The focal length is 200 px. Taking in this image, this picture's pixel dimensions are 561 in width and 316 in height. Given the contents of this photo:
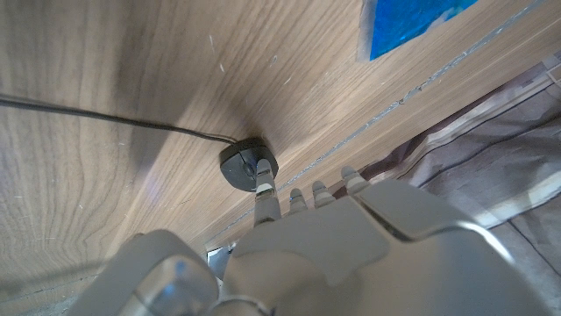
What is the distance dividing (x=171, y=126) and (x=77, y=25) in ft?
0.235

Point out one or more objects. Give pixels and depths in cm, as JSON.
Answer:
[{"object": "gel bag", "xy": [412, 25], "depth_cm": 13.5}, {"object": "mouse", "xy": [245, 164], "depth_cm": 19.9}]

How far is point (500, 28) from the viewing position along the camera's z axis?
20.4 centimetres

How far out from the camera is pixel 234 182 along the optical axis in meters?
0.219

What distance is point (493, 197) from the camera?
38.0 centimetres

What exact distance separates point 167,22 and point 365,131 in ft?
0.950

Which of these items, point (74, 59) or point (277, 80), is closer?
point (74, 59)

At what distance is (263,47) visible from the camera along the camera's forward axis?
0.394ft

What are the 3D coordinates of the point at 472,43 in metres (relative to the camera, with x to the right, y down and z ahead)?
(0.208, -0.116, 0.208)

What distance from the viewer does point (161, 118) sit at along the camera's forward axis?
0.451 ft

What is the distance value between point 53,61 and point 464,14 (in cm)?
27.6

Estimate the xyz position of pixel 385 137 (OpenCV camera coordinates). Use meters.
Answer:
(0.211, -0.045, 0.380)

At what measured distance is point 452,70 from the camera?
0.245 metres

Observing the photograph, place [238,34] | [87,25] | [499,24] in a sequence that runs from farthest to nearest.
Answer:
[499,24] > [238,34] > [87,25]

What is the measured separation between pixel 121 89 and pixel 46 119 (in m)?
0.044

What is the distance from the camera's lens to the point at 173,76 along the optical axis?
0.376 feet

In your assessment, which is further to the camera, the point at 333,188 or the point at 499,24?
the point at 333,188

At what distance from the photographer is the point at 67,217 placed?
201 millimetres
